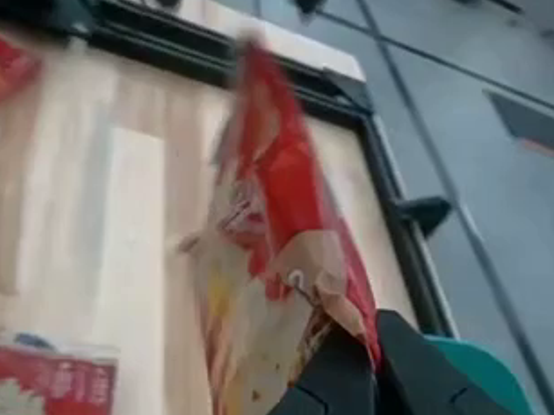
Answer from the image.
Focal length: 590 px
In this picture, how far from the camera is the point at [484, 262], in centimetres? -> 229.3
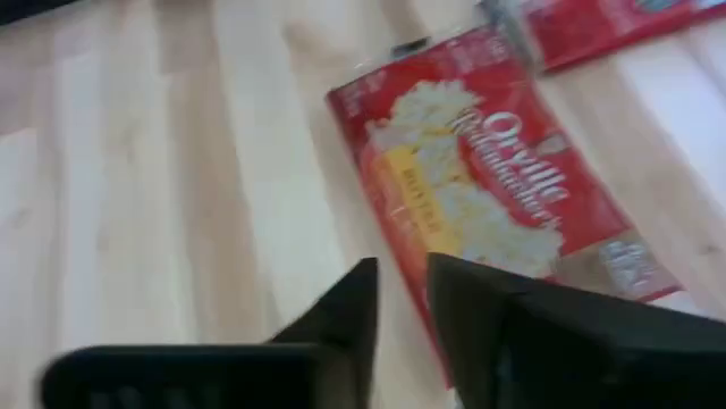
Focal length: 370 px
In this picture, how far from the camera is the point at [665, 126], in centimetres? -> 19.0
